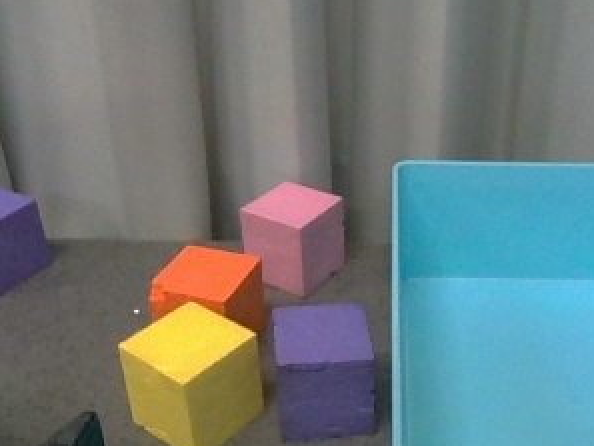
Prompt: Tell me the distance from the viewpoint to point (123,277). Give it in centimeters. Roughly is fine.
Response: 67 cm from the camera.

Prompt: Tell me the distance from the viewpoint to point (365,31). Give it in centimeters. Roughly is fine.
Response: 67 cm from the camera.

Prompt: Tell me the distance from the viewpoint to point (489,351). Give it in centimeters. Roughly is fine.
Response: 55 cm from the camera.

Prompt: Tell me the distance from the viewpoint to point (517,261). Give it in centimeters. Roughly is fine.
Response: 63 cm from the camera.

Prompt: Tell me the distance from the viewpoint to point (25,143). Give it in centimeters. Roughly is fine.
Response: 71 cm from the camera.

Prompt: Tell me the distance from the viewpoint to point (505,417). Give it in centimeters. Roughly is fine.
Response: 49 cm from the camera.

